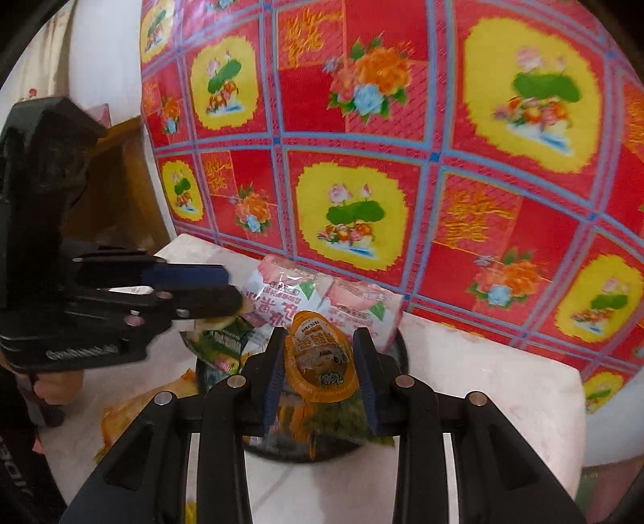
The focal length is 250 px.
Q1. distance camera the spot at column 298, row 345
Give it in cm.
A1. The spot at column 298, row 345 sits about 11.7cm away.

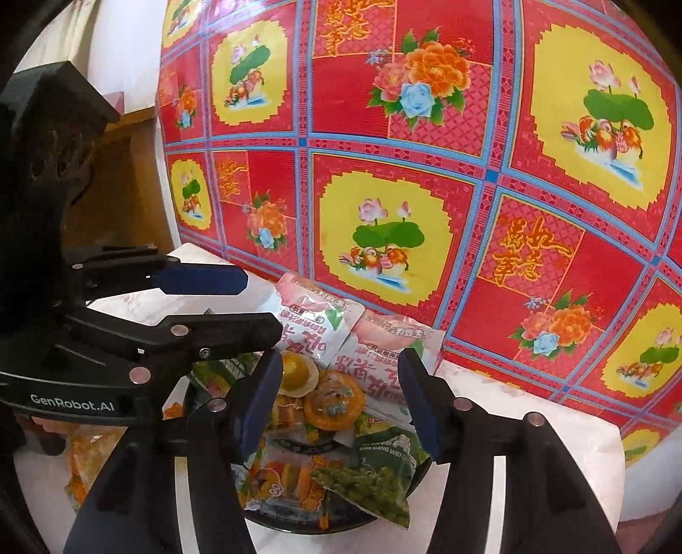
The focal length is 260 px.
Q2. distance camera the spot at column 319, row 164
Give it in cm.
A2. The spot at column 319, row 164 sits about 19.7cm away.

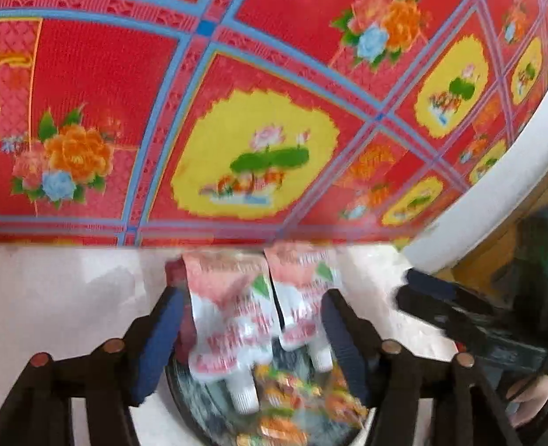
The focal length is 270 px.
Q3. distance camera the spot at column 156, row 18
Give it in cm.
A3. The spot at column 156, row 18 sits about 8.0cm away.

